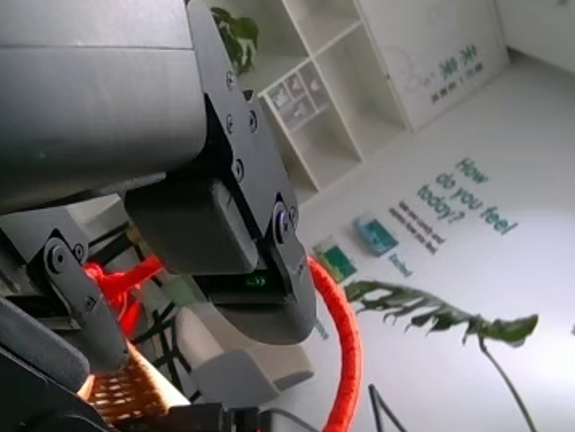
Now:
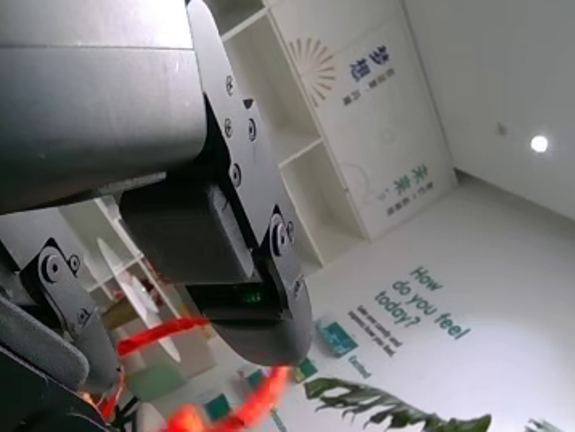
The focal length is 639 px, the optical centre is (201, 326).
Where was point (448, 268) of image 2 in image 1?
[497, 159]
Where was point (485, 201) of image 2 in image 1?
[540, 83]
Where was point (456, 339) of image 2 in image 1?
[503, 234]
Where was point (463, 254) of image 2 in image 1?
[513, 143]
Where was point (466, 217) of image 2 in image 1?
[518, 102]
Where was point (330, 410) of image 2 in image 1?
[370, 313]
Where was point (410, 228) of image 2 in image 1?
[456, 116]
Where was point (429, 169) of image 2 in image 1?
[479, 49]
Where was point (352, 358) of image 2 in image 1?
[392, 257]
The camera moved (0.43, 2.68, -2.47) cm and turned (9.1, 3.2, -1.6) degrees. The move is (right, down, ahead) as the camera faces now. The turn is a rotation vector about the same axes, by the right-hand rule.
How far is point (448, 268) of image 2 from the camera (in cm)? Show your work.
Match in image 1: (497, 159)
Lens distortion: small
Without the rotation = (497, 159) rotated by (-9.1, -3.2, 1.6) degrees = (450, 274)
Shift in y = 274 - 268 = 6 px, too small to triangulate
Depth ~ 377.1 cm
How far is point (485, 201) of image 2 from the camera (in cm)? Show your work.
Match in image 1: (540, 83)
Lens distortion: small
Without the rotation = (540, 83) rotated by (-9.1, -3.2, 1.6) degrees = (487, 206)
Shift in y = 206 - 201 = 5 px, too small to triangulate
Depth ~ 397.0 cm
